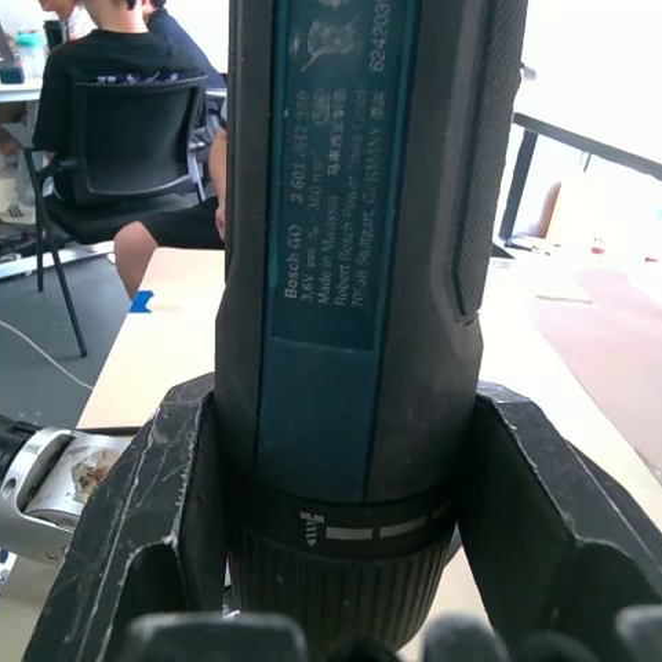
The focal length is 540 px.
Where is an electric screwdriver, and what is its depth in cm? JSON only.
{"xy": [371, 106], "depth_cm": 5.8}
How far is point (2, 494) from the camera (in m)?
0.232
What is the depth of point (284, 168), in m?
0.062
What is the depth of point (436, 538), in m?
0.078
